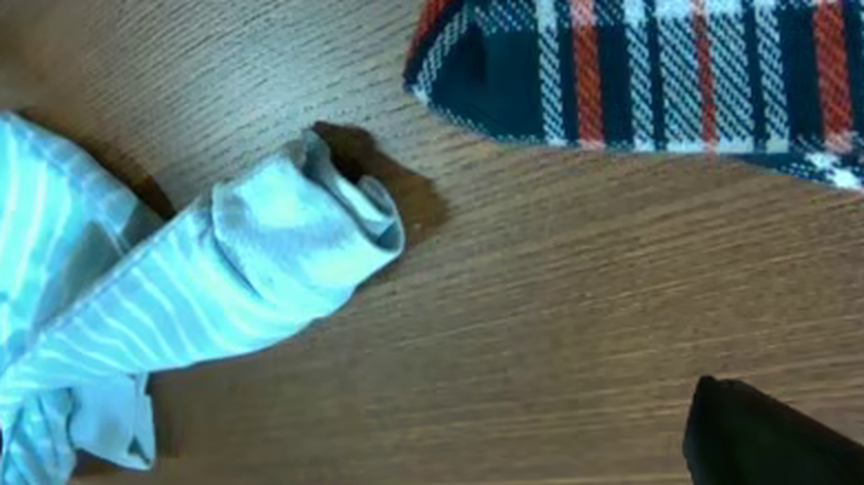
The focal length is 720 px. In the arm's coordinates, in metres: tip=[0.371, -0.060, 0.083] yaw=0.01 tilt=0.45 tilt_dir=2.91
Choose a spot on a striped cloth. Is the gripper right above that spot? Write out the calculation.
Striped cloth: at (67, 295)
Where the gripper would land: (525, 179)
Gap right in the image ≈ -0.148 m
Gap up in the image ≈ -0.064 m
Image right, in the arm's axes = (cos(yaw), sin(yaw)) = (cos(0.01), sin(0.01)) = (1.000, 0.010)
Image up, in the arm's axes = (-sin(yaw), cos(yaw)) = (-0.010, 1.000)
Move = gap right * image right + gap up * image up = -0.148 * (1.000, 0.010) + (-0.064) * (-0.010, 1.000) = (-0.147, -0.065) m
Target = tip + move = (0.371, -0.060) + (-0.147, -0.065) = (0.224, -0.125) m
Length of the move = sqrt((-0.147)^2 + (-0.065)^2) = 0.161 m
Lined up (within 0.02 m)? 0.161 >= 0.02, so no
